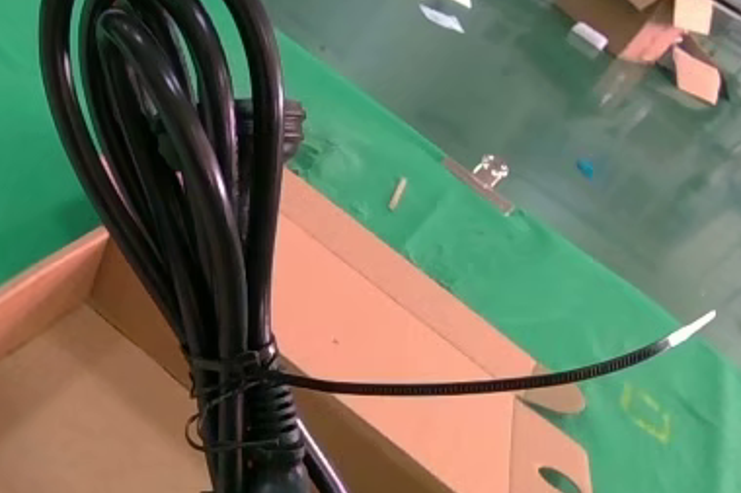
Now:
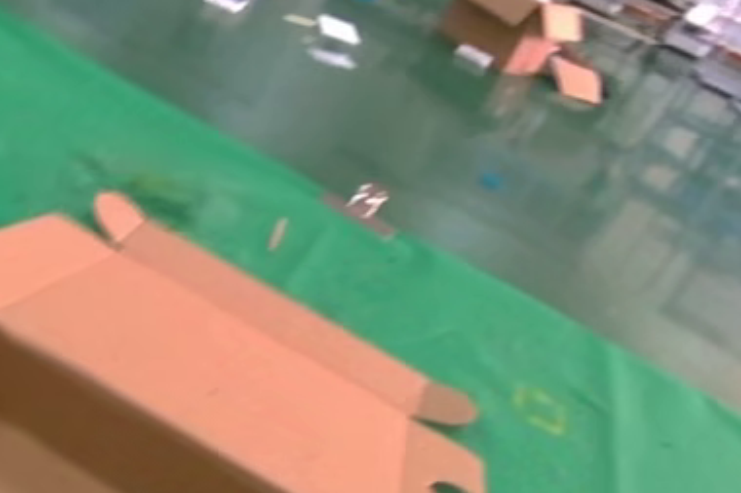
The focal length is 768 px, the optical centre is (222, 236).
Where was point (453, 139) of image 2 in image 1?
[553, 119]
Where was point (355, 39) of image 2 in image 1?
[466, 2]
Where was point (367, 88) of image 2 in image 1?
[470, 54]
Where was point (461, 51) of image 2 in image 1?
[577, 29]
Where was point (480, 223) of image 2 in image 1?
[568, 210]
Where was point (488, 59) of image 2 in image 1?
[604, 41]
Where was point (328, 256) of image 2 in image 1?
[447, 222]
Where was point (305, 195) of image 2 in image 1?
[427, 157]
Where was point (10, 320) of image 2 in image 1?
hidden
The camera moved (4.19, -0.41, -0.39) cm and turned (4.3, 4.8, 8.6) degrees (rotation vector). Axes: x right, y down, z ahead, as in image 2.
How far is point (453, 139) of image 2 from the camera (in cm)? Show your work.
In image 1: (553, 119)
Lens distortion: small
With the camera's turn undone = (553, 119) rotated by (-4.3, -4.8, -8.6) degrees = (461, 139)
Shift in x = 461 - 453 = 8 px, too small to triangulate
Depth by eye ~ 344.5 cm
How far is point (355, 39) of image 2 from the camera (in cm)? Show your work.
In image 1: (466, 2)
Lens distortion: small
With the camera's turn undone = (466, 2) rotated by (-4.3, -4.8, -8.6) degrees = (361, 40)
Shift in x = 361 - 355 = 6 px, too small to triangulate
Depth by eye ~ 405.8 cm
